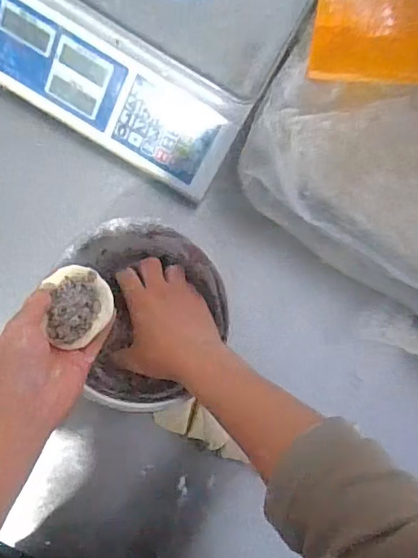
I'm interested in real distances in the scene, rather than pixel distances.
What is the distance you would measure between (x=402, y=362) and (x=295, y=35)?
417 mm

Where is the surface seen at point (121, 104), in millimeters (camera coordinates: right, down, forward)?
(-100, -192, 620)

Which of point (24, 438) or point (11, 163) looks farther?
point (11, 163)

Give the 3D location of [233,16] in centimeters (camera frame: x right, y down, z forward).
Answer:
(2.4, -27.7, 61.3)

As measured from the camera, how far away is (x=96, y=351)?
0.503m

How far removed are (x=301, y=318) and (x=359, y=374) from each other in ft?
0.353

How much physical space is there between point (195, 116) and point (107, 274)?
202mm

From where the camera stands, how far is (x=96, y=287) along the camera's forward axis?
509mm

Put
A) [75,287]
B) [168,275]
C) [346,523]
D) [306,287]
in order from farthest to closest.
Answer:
[306,287]
[168,275]
[75,287]
[346,523]

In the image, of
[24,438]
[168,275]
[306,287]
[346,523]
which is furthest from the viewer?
[306,287]

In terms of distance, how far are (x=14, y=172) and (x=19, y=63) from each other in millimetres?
118

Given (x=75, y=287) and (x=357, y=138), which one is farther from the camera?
(x=357, y=138)

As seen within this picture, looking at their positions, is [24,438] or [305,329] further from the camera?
[305,329]

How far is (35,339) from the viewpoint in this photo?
44.7cm

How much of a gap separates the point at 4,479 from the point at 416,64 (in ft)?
2.015

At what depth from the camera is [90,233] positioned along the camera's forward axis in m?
0.561

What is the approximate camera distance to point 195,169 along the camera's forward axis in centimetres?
63.8

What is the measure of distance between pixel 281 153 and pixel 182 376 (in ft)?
0.857

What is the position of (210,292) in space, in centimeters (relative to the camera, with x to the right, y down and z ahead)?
(0.1, 1.9, 60.1)

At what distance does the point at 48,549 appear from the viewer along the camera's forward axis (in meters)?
0.575

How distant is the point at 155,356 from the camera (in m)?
0.522

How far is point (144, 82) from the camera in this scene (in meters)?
0.610

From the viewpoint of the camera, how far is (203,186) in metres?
0.651
